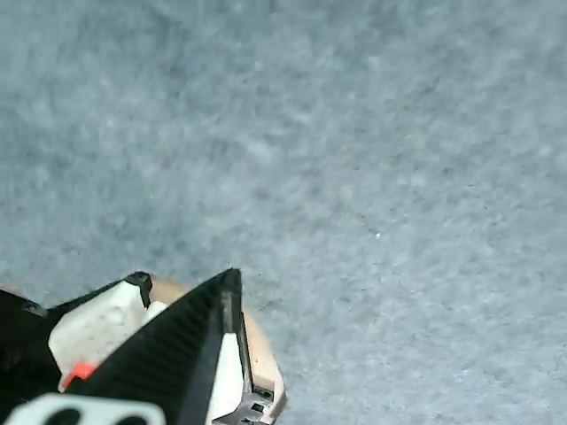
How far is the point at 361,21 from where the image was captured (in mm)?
149

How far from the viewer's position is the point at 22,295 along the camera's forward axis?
21.1 centimetres

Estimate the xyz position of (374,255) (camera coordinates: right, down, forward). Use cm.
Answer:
(4.7, 2.3, 19.5)

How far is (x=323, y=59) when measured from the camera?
6.09 inches

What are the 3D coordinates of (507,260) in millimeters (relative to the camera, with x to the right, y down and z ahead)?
(111, 25, 195)

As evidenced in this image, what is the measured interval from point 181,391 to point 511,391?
0.226 metres

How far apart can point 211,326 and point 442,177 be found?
122 millimetres

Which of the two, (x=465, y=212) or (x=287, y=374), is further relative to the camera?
(x=287, y=374)

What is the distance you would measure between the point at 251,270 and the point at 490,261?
0.116 metres

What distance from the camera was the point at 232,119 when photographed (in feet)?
0.545

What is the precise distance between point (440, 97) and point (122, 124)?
5.11 inches

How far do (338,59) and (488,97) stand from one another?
0.203ft

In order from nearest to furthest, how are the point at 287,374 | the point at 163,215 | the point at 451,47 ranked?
the point at 451,47
the point at 163,215
the point at 287,374

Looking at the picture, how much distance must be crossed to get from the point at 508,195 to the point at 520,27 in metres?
0.070

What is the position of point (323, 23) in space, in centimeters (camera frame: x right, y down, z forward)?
(1.7, -6.9, 14.9)

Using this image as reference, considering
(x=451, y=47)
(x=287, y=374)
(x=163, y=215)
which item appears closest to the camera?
(x=451, y=47)

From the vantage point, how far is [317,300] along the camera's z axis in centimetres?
20.9

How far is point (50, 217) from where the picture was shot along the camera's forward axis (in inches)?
7.46

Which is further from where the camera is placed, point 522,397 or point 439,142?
point 522,397

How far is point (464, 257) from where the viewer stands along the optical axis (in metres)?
0.194

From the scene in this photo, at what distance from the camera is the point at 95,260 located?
200 millimetres

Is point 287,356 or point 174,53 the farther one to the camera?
point 287,356

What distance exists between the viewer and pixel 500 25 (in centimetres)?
14.8
